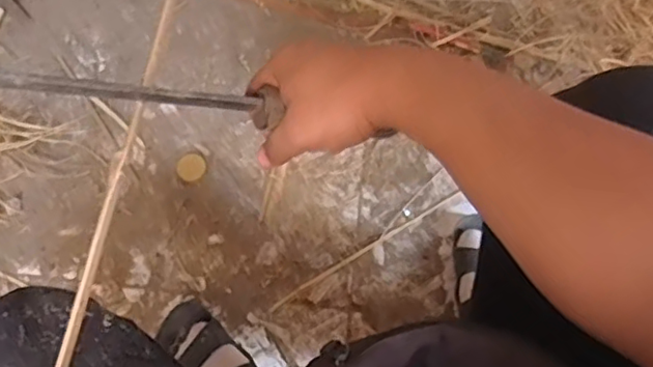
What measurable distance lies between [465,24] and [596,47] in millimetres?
177

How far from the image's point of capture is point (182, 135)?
862 mm

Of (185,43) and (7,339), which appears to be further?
(185,43)

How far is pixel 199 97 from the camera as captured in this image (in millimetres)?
397

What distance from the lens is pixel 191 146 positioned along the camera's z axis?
857 millimetres

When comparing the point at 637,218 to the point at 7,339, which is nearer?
the point at 637,218

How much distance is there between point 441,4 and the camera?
911 mm

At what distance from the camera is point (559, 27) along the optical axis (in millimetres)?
874

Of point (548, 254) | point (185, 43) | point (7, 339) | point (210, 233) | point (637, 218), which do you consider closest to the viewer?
point (637, 218)

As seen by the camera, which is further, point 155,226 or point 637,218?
point 155,226

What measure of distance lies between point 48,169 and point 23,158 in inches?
1.46

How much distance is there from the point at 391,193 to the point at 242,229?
202 mm

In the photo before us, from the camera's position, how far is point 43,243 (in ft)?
2.697

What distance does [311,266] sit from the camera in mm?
799

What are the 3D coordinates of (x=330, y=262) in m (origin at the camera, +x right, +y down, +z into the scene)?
(0.005, 0.101, 0.801)

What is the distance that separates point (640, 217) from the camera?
0.986 ft

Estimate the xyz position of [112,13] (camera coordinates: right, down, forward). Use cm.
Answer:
(-31.8, -25.1, 92.9)

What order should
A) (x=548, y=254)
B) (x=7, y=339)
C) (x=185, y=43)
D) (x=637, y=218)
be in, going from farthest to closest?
1. (x=185, y=43)
2. (x=7, y=339)
3. (x=548, y=254)
4. (x=637, y=218)

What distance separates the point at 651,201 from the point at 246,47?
0.698 meters

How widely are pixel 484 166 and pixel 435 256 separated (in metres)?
0.468

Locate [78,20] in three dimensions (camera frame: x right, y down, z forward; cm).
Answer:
(-36.9, -24.3, 93.0)

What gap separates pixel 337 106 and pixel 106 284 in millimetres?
526

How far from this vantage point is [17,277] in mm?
808
